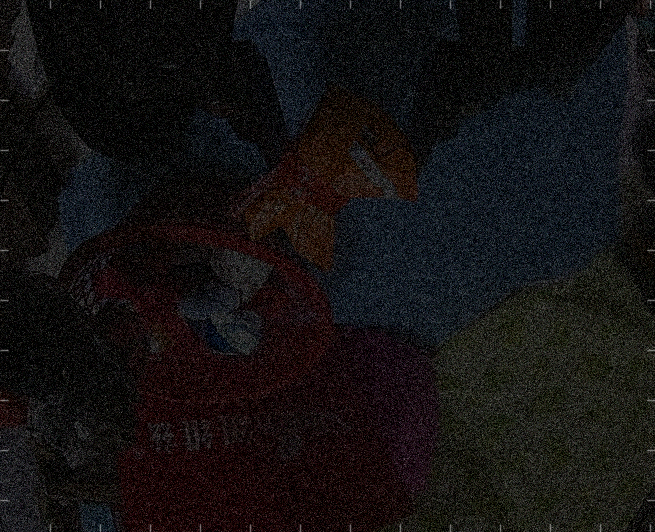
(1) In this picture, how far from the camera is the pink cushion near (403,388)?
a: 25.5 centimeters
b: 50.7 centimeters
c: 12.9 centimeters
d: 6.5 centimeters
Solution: b: 50.7 centimeters
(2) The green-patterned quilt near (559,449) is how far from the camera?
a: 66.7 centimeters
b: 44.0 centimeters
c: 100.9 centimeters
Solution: a: 66.7 centimeters
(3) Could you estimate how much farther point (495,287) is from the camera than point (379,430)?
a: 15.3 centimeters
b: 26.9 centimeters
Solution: b: 26.9 centimeters
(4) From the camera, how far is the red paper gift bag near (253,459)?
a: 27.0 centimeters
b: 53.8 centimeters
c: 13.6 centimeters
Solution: a: 27.0 centimeters
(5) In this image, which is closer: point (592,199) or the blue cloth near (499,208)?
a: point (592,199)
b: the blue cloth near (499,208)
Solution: b: the blue cloth near (499,208)
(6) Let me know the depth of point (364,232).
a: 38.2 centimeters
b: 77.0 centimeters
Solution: a: 38.2 centimeters
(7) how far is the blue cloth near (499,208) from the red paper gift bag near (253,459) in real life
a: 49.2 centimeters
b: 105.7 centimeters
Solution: a: 49.2 centimeters
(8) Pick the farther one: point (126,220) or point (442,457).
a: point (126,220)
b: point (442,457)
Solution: b: point (442,457)
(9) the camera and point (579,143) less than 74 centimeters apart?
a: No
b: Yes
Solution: b: Yes
